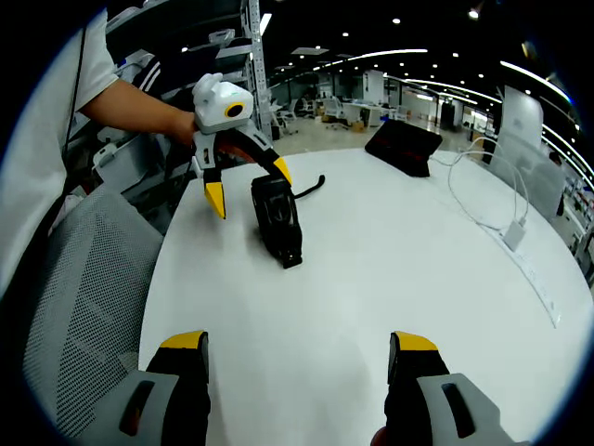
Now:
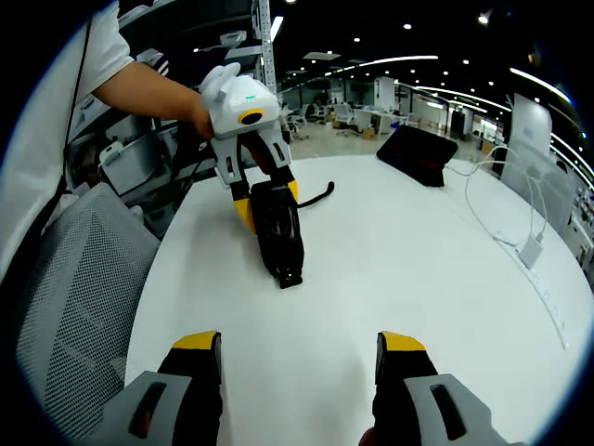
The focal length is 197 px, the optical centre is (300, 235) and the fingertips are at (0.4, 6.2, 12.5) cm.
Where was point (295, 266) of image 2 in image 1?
[295, 248]
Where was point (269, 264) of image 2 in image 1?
[271, 248]
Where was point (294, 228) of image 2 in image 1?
[293, 215]
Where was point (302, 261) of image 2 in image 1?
[300, 243]
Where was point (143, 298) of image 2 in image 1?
[151, 292]
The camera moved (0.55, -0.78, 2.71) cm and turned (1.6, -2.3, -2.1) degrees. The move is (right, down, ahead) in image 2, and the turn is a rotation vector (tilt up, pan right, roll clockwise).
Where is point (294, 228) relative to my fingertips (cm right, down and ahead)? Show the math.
Same point in image 1: (293, 215)
Lens distortion: small
With the camera's turn undone = (293, 215) rotated by (-1.6, 2.3, 2.1) degrees = (302, 220)
Parallax in x = 302 − 294 = 8 px, too small to triangulate
Depth by eye ≈ 19.4 cm
Right of the camera = (x − centre x) × depth / focal length = (294 − 300) × 19.4 / 197 = -0.6 cm
Down from the camera = (y − centre y) × depth / focal length = (228 − 235) × 19.4 / 197 = -0.7 cm
Offset = (right, down, depth) − fingertips = (-0.6, -0.7, 19.4) − (0.4, 6.2, 12.5) = (-1.0, -6.9, 6.9) cm
Is that point where the fingertips would close? no
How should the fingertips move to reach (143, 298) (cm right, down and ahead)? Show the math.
Same point in image 1: (151, 292)
Lens distortion: too large to triangulate
Depth by eye ≈ 18.8 cm
Right of the camera ≈ -20.7 cm
Down from the camera ≈ 8.3 cm
Offset = (right, down, depth) − fingertips = (-20.7, 8.3, 18.8) − (0.4, 6.2, 12.5) = (-21.1, 2.1, 6.3) cm
Is that point where the fingertips would close? no
